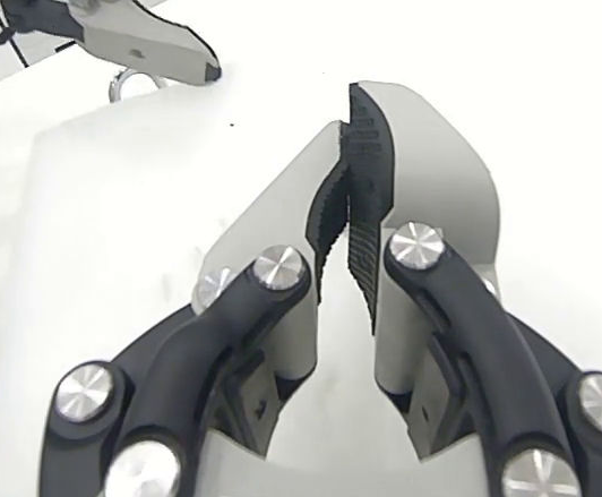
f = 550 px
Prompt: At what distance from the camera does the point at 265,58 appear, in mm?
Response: 412

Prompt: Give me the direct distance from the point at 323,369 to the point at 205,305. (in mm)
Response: 124

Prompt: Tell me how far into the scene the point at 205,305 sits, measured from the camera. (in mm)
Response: 88

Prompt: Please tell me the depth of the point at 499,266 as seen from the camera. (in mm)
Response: 211

